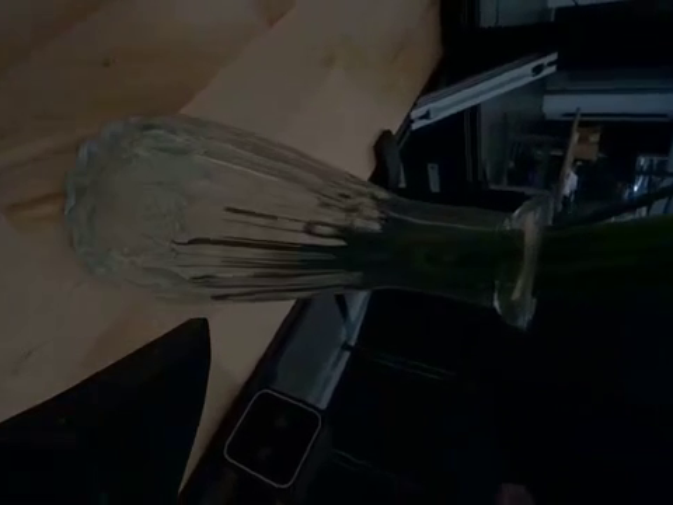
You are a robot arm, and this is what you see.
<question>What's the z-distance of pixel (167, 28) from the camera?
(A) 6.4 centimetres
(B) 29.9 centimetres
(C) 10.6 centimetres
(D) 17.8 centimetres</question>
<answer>D</answer>
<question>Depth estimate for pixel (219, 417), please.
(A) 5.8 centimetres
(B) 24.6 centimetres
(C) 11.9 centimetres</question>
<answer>B</answer>
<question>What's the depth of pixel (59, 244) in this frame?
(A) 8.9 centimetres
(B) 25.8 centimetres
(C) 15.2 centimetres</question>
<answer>C</answer>
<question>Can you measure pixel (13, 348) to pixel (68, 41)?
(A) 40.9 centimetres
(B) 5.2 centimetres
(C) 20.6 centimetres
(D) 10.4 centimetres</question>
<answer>D</answer>
